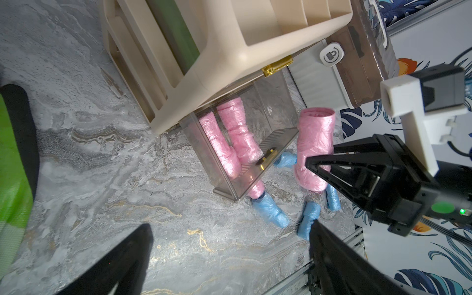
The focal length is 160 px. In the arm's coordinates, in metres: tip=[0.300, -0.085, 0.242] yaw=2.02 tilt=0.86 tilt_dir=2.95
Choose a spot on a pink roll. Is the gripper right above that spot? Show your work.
Pink roll: pixel (317, 119)
Where the gripper would land: (156, 193)
Offset right in the picture ≈ 0.173 m
Offset up in the picture ≈ 0.102 m
Picture right, in the arm's axes = (cos(yaw), sin(yaw)) = (cos(2.02), sin(2.02)) = (-0.434, 0.901)
Picture up, in the arm's axes = (-sin(yaw), cos(yaw)) = (-0.901, -0.434)
Move = offset right × picture right + offset up × picture up = 0.173 × (-0.434, 0.901) + 0.102 × (-0.901, -0.434) = (-0.167, 0.112) m
Target = tip + move = (0.300, -0.085) + (-0.167, 0.112) = (0.133, 0.027) m
Distance to move = √((-0.167)² + 0.112²) = 0.201 m
Lined up (within 0.02 m)? 0.201 ≥ 0.02, so no
